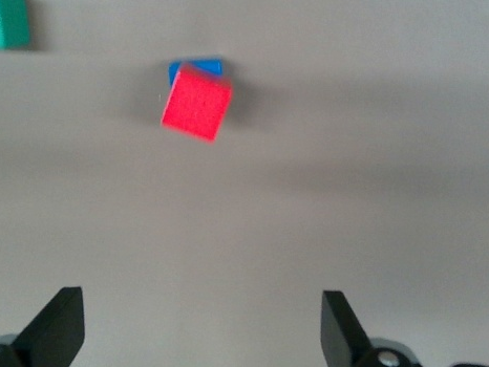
Check the wrist cam and decide if the hand goes up or down to aim at the blue block at (211, 66).
Answer:
Up, in the camera frame.
If the hand keeps moving straight where it points, how far until the fingertips are level with the blue block at (211, 66)?
Answer:
23.5 cm in the pointing direction.
